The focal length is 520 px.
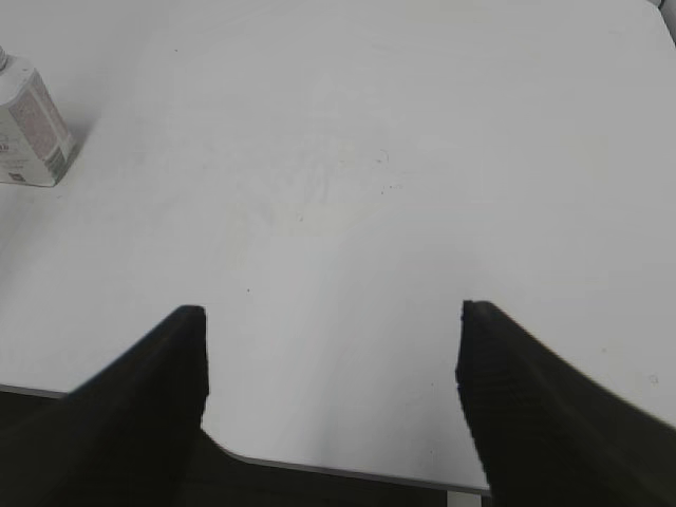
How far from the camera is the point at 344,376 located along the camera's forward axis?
1.152 ft

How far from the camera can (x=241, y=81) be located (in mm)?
538

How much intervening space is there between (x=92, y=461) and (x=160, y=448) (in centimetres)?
2.7

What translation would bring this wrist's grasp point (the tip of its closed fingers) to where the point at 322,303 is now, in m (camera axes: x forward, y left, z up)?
(0.264, 0.012, -0.026)

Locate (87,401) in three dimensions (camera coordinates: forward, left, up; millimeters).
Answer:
(80, 39, -26)

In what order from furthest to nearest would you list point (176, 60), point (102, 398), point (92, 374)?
point (176, 60) > point (92, 374) > point (102, 398)

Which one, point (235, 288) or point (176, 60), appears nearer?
point (235, 288)

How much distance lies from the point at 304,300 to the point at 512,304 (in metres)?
0.155

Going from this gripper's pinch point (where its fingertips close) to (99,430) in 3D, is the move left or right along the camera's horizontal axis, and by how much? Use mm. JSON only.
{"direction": "left", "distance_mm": 32}

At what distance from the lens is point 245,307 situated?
381 mm

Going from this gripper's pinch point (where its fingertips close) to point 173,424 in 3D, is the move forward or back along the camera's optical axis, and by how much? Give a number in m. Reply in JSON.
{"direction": "back", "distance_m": 0.023}

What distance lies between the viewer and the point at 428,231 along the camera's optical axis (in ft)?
1.399

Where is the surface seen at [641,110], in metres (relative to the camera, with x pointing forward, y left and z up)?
(0.519, -0.299, 0.123)

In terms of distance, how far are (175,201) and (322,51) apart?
0.247 metres

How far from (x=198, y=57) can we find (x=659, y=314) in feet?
1.621

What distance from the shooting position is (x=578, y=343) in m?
0.368

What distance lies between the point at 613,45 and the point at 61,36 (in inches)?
24.15

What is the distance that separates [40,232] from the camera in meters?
0.420

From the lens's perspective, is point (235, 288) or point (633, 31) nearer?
point (235, 288)

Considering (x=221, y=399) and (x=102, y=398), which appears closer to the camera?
(x=102, y=398)

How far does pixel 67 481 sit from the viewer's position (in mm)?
61

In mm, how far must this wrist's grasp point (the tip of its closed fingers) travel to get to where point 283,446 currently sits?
232

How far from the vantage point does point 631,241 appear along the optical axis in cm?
42.3

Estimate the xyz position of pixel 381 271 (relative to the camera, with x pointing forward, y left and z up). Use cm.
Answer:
(40.2, -3.2, -2.9)

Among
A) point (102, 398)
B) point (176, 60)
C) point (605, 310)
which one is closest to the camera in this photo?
point (102, 398)

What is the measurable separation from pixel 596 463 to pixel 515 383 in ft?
0.085

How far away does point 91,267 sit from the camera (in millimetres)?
400
